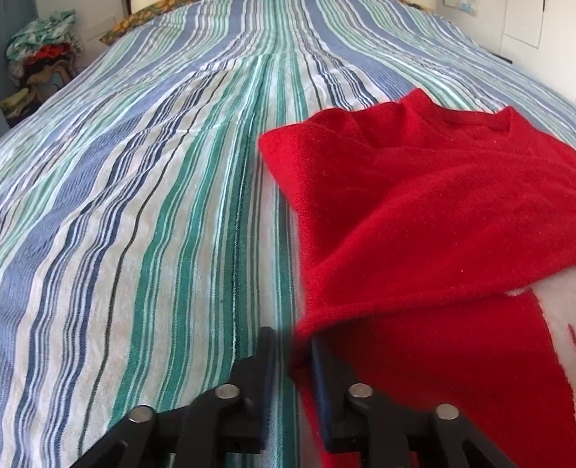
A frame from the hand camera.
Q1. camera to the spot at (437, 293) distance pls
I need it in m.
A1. 0.102 m

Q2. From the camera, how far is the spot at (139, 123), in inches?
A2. 10.5 in

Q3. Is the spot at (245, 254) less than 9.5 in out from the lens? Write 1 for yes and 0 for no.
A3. 1

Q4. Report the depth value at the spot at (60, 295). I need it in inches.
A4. 4.6 in

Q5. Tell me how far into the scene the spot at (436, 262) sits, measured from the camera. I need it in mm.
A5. 115 mm

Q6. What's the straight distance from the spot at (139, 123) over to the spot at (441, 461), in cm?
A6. 34.8 cm

